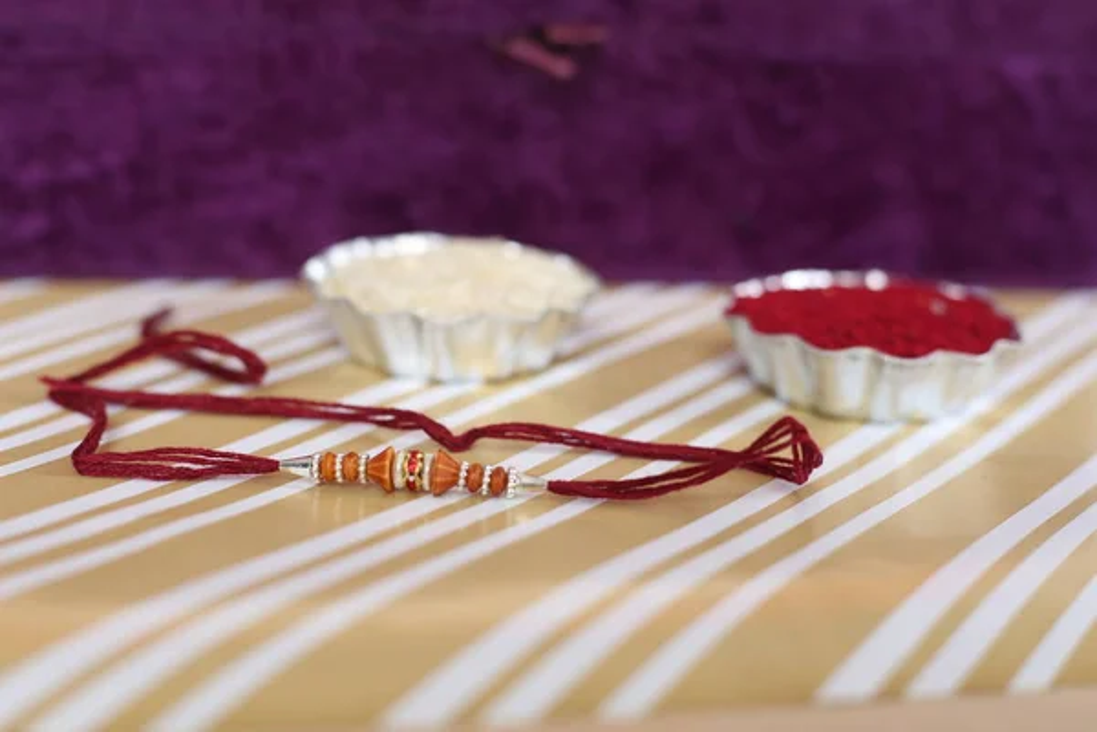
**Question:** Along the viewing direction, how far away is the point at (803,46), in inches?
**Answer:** From the lens, the point at (803,46) is about 17.6in away.

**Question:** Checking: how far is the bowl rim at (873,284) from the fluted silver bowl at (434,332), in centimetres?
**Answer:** The bowl rim at (873,284) and the fluted silver bowl at (434,332) are 11.7cm apart.

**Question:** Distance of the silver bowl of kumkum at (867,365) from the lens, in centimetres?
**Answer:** Seen from the camera, the silver bowl of kumkum at (867,365) lies at a depth of 36.0cm.

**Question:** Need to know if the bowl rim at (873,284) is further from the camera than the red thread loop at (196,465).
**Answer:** Yes.

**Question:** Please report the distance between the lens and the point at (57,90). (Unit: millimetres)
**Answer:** The camera is separated from the point at (57,90) by 436mm.

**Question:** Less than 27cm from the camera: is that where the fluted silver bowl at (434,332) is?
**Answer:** No.

